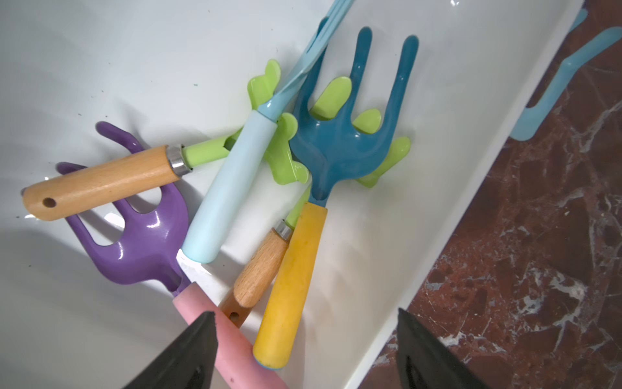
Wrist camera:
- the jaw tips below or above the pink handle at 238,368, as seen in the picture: Above.
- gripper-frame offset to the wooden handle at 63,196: 143 mm to the left, 30 mm up, 52 mm forward.
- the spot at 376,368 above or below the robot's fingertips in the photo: Below.
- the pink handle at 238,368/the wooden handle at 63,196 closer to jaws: The pink handle.
